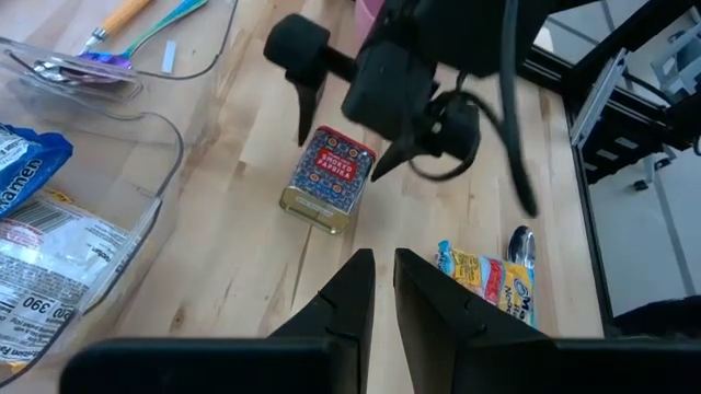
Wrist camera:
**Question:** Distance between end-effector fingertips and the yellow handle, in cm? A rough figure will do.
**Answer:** Around 42 centimetres, I'd say.

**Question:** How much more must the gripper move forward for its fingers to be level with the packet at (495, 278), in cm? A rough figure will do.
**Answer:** About 20 centimetres.

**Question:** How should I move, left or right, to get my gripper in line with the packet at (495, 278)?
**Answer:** Looks like right.

